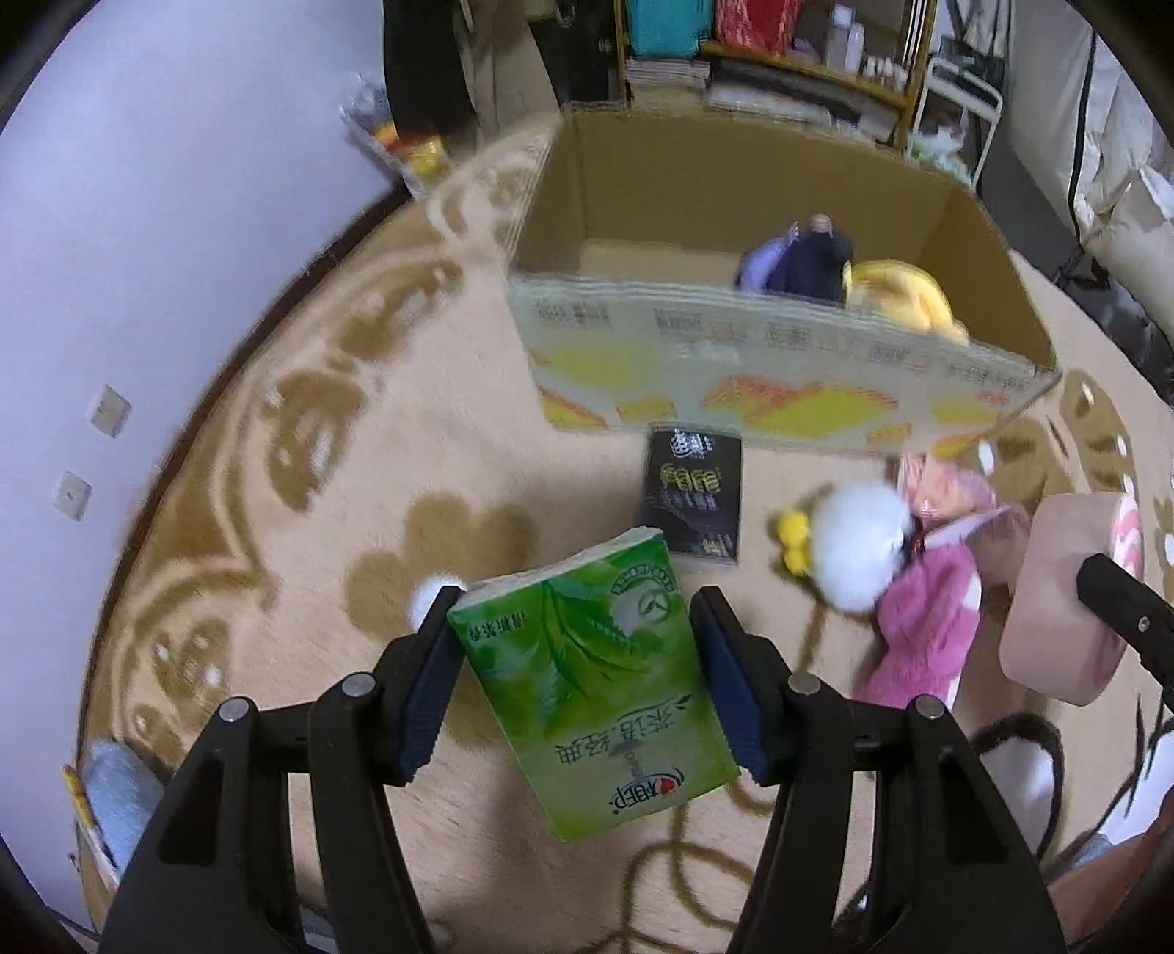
[request] Cutting the print down the middle and keeping only the left piece, would you still have most of the white fluffy toy at column 859, row 544?
(A) no
(B) yes
[reply] (A) no
[request] If the image were rotated 180 degrees in its own plane, which side of the pink plush would the green tissue pack at column 599, row 683 be on, right or left?
(A) right
(B) left
[reply] (A) right
[request] Would the green tissue pack at column 599, row 683 need a longer hook than the yellow soft toy at column 903, row 294 to pull it in to the camera?
(A) no
(B) yes
[reply] (A) no
[request] Taking horizontal pixel position as a number rising toward the right, does the pink plush score lower than the black pack at column 694, row 500?
(A) yes
(B) no
[reply] (B) no
[request] If you tore the picture into two strips with a vertical tear separating the green tissue pack at column 599, row 683 from the yellow soft toy at column 903, row 294, which strip would the yellow soft toy at column 903, row 294 be on, the right or left strip?
(A) left
(B) right
[reply] (B) right
[request] The yellow soft toy at column 903, row 294 lands on which side, left or right, if the image is flipped top-to-bottom?
(A) left
(B) right
[reply] (B) right
